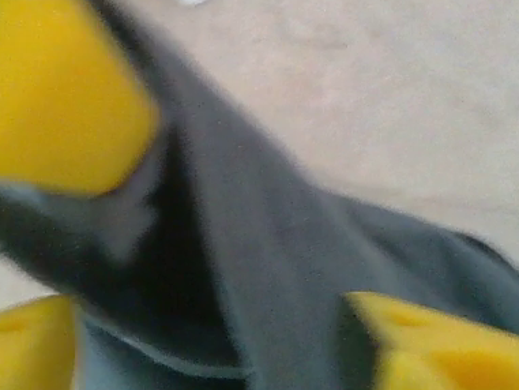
claw tip to the grey cloth at (210, 269) distance (m) = 0.010
